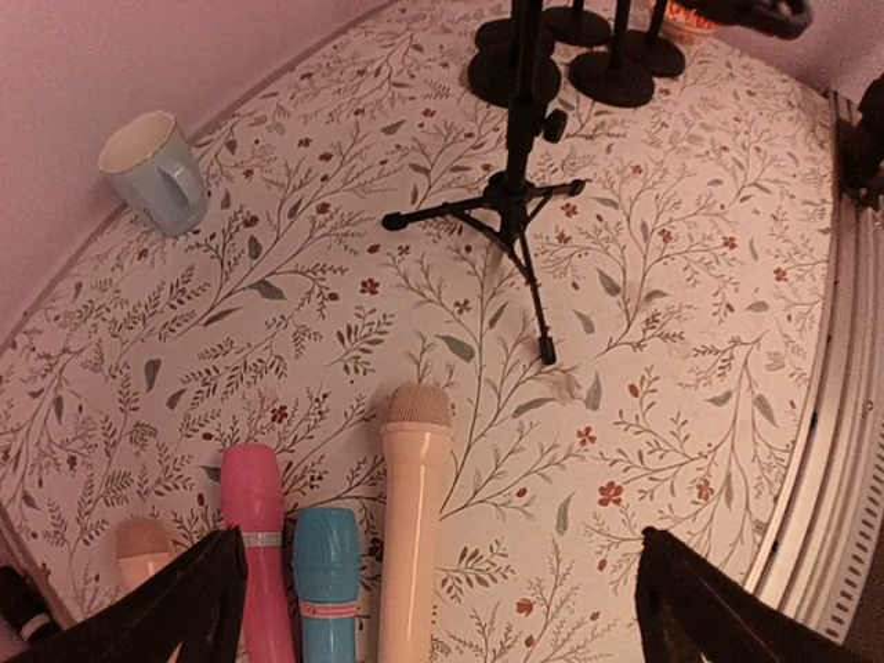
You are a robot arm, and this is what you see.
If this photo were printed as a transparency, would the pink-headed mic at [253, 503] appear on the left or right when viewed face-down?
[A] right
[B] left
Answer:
A
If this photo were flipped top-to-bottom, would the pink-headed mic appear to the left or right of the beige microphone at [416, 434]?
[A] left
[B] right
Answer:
A
